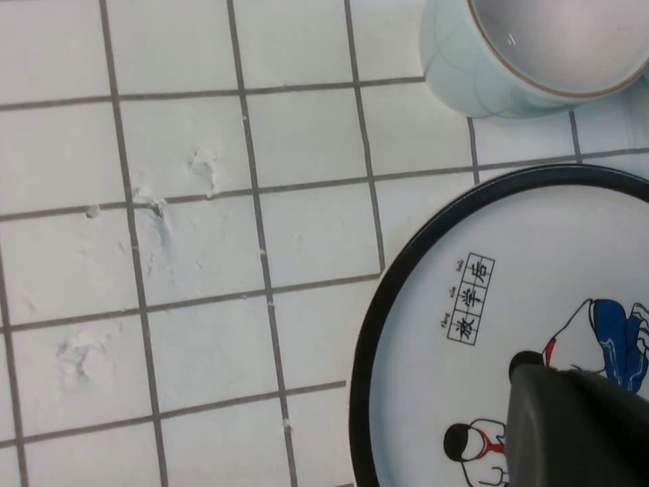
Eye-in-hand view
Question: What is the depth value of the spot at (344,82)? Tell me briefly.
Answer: The spot at (344,82) sits about 25.2 centimetres away.

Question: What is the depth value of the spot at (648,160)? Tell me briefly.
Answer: The spot at (648,160) sits about 27.8 centimetres away.

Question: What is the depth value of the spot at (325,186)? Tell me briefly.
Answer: The spot at (325,186) sits about 24.7 centimetres away.

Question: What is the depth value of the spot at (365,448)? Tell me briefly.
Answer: The spot at (365,448) sits about 22.5 centimetres away.

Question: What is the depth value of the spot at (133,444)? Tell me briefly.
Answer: The spot at (133,444) sits about 22.6 centimetres away.

